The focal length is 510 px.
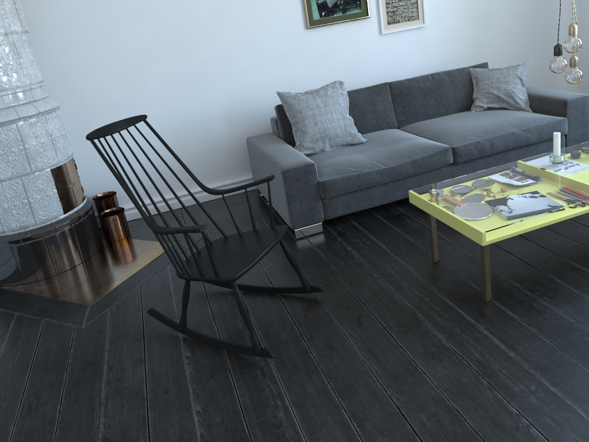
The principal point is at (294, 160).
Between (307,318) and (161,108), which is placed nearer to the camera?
(307,318)

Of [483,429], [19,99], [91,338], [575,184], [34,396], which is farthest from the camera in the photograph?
[575,184]

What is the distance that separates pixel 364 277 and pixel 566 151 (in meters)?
10.7

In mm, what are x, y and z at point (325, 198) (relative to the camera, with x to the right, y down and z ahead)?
(199, 242, 3212)

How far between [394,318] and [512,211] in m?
9.36

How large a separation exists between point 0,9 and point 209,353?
230 cm

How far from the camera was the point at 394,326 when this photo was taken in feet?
7.38

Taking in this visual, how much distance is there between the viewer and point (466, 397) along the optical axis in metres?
1.81

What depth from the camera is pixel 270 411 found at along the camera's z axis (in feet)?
6.19

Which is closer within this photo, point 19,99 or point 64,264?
point 19,99

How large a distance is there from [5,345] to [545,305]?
103 inches

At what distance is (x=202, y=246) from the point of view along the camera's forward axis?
335 cm

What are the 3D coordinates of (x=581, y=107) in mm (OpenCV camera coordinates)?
(2072, -380, 3660)

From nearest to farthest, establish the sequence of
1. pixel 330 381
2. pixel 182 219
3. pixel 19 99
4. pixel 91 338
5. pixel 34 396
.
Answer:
1. pixel 330 381
2. pixel 34 396
3. pixel 91 338
4. pixel 19 99
5. pixel 182 219

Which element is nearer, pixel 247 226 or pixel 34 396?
pixel 34 396

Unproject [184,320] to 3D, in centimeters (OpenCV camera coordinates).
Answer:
(-52, 75, 239)

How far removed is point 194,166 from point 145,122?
1.50m

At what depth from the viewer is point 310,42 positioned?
413 cm

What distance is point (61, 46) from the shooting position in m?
3.58

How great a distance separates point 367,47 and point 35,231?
113 inches

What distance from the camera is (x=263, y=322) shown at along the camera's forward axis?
7.96 ft

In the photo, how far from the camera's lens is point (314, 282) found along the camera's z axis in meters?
2.70

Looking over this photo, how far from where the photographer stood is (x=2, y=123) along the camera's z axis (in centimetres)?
297
